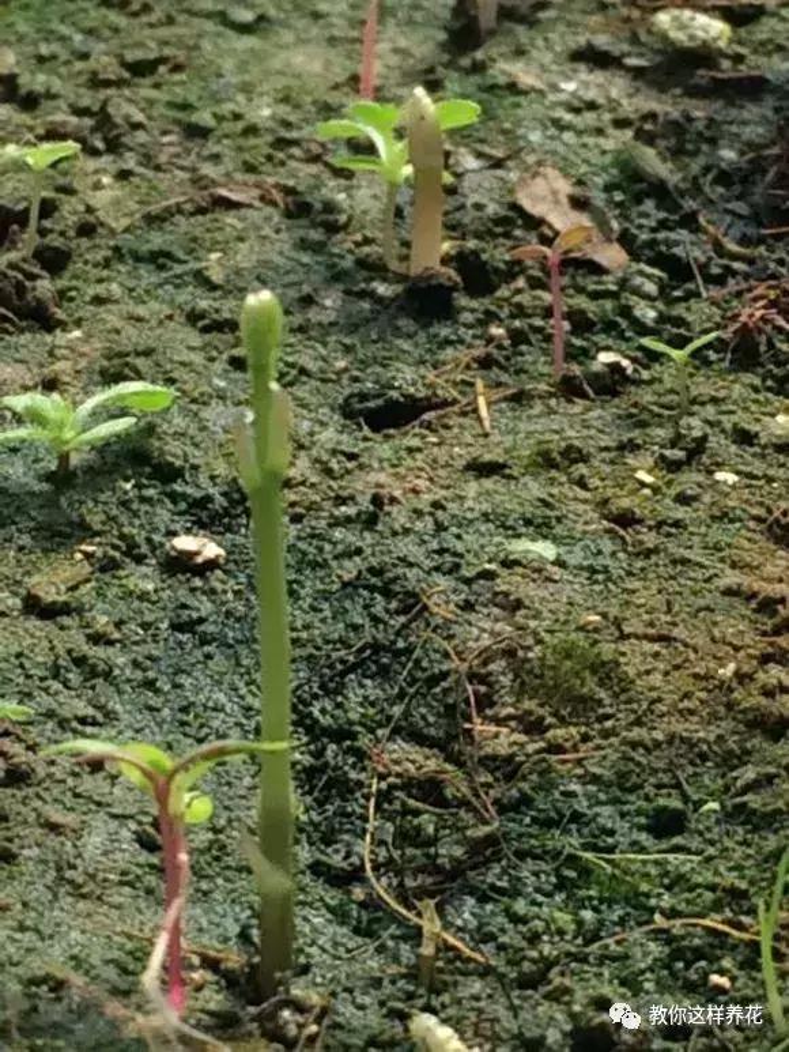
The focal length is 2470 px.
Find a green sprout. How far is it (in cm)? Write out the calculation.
Position in the image: (275, 629)
Edge pixels: (264, 291), (275, 988)
Size in pixels = √((275 − 264)² + (988 − 291)²) = 697 px
Physical size ≈ 6.1 cm
Depth = focal length × physical size ÷ size in pixels = 2470 × 6.1 ÷ 697 = 21.6 cm
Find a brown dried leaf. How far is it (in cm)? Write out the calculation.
Position in the image: (565, 214)
Edge pixels: (521, 176), (622, 267)
Size in pixels = √((622 − 521)² + (267 − 176)²) = 136 px
Physical size ≈ 2.0 cm
Depth = focal length × physical size ÷ size in pixels = 2470 × 2.0 ÷ 136 = 36.3 cm
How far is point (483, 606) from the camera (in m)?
0.283
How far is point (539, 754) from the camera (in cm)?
26.2
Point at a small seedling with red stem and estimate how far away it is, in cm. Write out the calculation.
Position in the image: (172, 822)
Edge pixels: (155, 746), (180, 1015)
Size in pixels = √((180 − 155)² + (1015 − 746)²) = 270 px
Physical size ≈ 2.4 cm
Depth = focal length × physical size ÷ size in pixels = 2470 × 2.4 ÷ 270 = 22.0 cm
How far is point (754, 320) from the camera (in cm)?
33.5
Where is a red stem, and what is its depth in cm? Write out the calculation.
Position in the image: (173, 893)
Edge pixels: (165, 781), (178, 1015)
Size in pixels = √((178 − 165)² + (1015 − 781)²) = 234 px
Physical size ≈ 2.1 cm
Depth = focal length × physical size ÷ size in pixels = 2470 × 2.1 ÷ 234 = 22.2 cm
